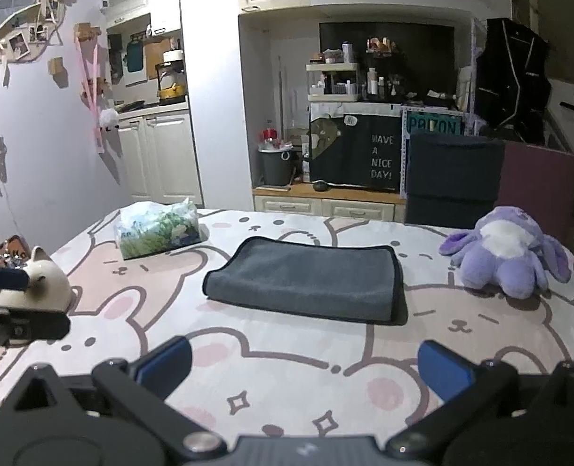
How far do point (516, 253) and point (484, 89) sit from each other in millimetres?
1657

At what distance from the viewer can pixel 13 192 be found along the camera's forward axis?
0.87 metres

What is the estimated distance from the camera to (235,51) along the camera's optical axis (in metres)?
2.09

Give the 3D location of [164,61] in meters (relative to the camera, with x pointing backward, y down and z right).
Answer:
(-2.319, -1.313, -0.932)

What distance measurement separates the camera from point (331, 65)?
206.8 centimetres

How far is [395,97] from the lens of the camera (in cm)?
205.2

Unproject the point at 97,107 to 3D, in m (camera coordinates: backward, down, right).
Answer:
(-1.158, -0.497, -0.739)

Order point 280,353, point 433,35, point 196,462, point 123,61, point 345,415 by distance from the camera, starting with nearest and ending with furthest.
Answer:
point 196,462 < point 345,415 < point 280,353 < point 433,35 < point 123,61

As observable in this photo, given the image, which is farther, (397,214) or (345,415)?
(397,214)

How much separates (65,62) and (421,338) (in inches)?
53.70

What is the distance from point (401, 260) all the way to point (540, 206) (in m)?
1.65

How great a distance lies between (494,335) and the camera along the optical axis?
0.42 meters

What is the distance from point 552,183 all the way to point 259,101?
6.661ft

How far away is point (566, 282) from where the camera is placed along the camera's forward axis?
1.632 feet

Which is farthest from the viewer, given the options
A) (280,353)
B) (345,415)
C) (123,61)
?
(123,61)

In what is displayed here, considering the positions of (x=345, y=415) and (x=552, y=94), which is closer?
(x=345, y=415)

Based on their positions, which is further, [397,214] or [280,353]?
[397,214]

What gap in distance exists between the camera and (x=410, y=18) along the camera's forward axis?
1987mm

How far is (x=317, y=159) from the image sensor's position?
93.85 inches

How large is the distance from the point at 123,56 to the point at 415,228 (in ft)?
10.97

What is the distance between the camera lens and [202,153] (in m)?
2.53

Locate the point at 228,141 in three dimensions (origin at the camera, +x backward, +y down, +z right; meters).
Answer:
(-2.416, -0.655, -0.418)

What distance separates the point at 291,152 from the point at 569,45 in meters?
2.08
